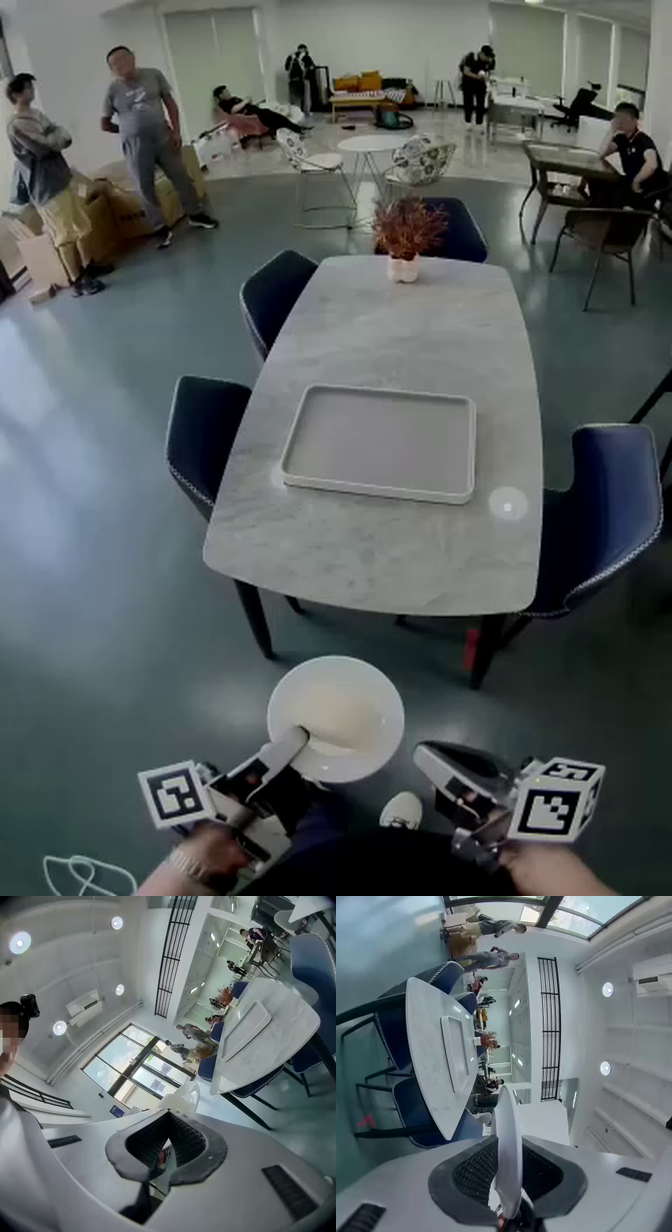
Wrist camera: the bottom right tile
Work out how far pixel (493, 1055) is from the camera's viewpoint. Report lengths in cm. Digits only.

696.1

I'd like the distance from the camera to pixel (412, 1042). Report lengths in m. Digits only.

0.279

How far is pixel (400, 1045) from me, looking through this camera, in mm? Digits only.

507

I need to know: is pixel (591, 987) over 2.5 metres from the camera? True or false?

true

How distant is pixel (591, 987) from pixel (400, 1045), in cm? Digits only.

609.9

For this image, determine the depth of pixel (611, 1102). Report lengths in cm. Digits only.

376.7

